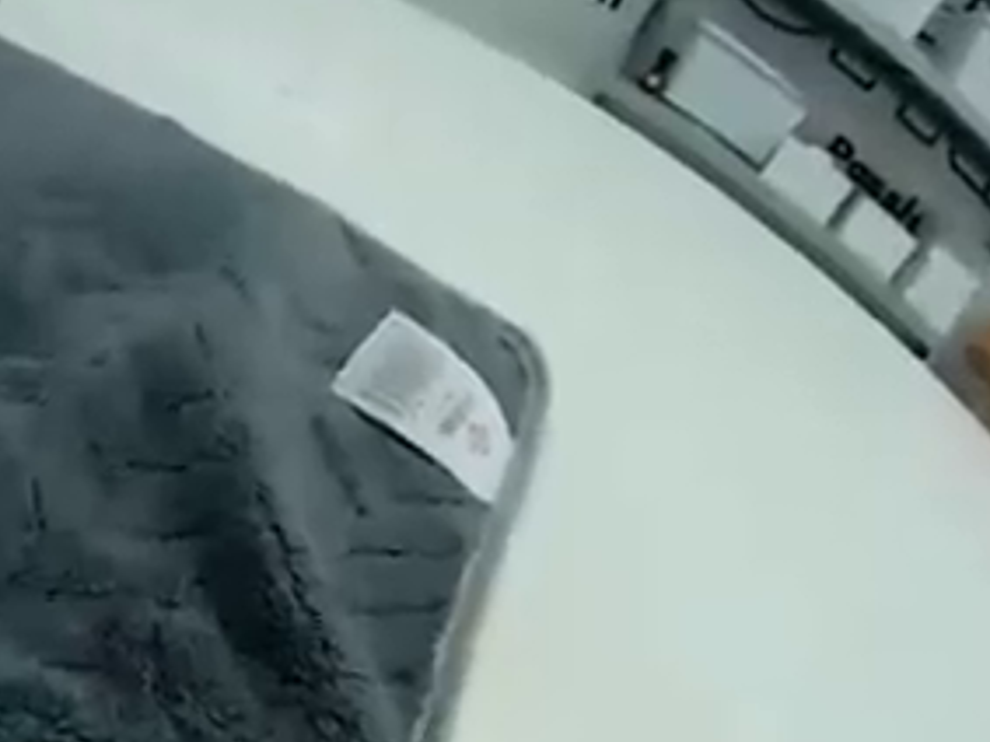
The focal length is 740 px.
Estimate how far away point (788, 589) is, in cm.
22.9
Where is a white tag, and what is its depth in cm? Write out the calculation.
Location: (400, 379)
Edge pixels: (360, 348), (508, 453)
Apparent span = sqrt((508 - 360)**2 + (453 - 348)**2) = 181 px
Real span ~ 4.9 cm
Depth = focal length * real span / apparent span = 740 * 4.9 / 181 = 20.0 cm
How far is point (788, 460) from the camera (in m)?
0.31
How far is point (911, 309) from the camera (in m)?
1.75
